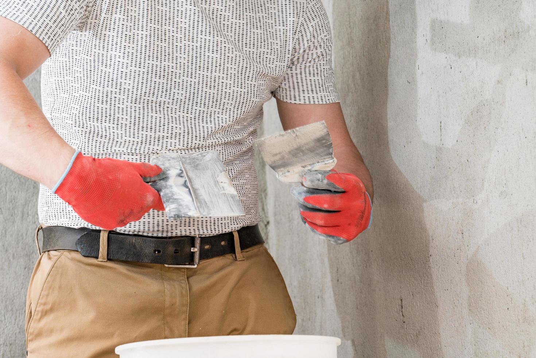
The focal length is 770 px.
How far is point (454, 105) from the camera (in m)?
1.161
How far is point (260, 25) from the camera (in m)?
1.361
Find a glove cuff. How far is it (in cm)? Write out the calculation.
Position in the image: (66, 171)
Endpoints: (53, 193), (78, 150)
Size in the image = sqrt((78 - 53)^2 + (193 - 150)^2) = 50 px
Physical size ≈ 6.5 cm
Distance = focal length * physical size / size in the image = 770 * 6.5 / 50 = 100.1 cm
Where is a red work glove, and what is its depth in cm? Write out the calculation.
Position in the image: (109, 190)
Endpoints: (56, 184), (161, 199)
Size in the image = sqrt((161 - 56)^2 + (199 - 184)^2) = 106 px
Physical size ≈ 14.2 cm
Distance = focal length * physical size / size in the image = 770 * 14.2 / 106 = 103.2 cm
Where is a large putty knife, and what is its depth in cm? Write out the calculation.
Position in the image: (195, 186)
Endpoints: (151, 163), (243, 208)
Size in the image = sqrt((243 - 151)^2 + (208 - 163)^2) = 102 px
Physical size ≈ 14.4 cm
Distance = focal length * physical size / size in the image = 770 * 14.4 / 102 = 108.7 cm
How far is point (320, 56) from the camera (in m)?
1.424
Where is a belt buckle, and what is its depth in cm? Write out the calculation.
Position in the image: (195, 255)
Endpoints: (181, 267), (200, 237)
Size in the image = sqrt((200 - 181)^2 + (267 - 237)^2) = 36 px
Physical size ≈ 5.9 cm
Distance = focal length * physical size / size in the image = 770 * 5.9 / 36 = 126.2 cm
